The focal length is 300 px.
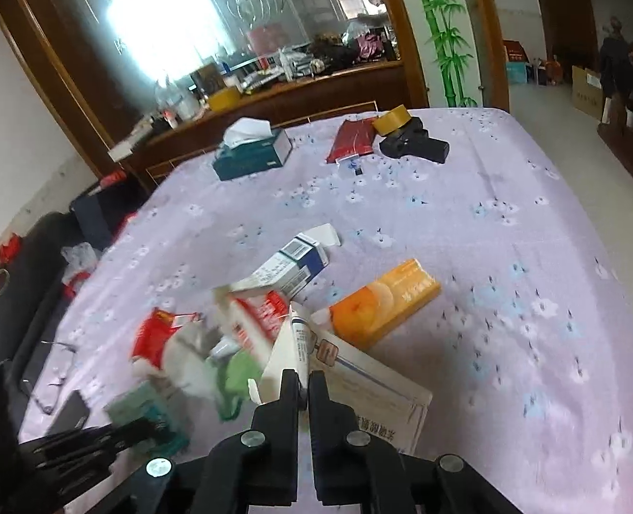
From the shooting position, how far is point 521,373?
18.9 cm

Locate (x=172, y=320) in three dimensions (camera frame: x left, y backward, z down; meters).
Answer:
(0.183, -0.346, 0.077)

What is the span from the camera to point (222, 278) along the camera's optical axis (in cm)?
38.2

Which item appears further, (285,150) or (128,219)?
(128,219)

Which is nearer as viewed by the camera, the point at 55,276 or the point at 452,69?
the point at 452,69

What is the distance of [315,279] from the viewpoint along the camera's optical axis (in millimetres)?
334

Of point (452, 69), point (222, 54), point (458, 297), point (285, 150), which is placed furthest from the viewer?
point (222, 54)

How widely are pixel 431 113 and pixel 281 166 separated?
1.112ft

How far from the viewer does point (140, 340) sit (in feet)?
0.99

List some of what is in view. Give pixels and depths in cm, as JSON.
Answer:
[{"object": "orange pack", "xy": [383, 301], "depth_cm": 25.5}, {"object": "flat white box", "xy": [352, 382], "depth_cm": 14.4}]

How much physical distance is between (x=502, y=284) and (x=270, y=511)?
11.38 inches

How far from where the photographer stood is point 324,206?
1.397 feet

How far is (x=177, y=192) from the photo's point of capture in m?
0.66

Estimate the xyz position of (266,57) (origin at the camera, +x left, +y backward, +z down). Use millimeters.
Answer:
(153, -859, -692)

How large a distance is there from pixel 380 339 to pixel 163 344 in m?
0.25

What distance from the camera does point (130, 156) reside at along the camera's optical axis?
1074 mm

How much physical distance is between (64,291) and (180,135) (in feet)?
2.65

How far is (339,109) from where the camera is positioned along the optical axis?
80.8 centimetres
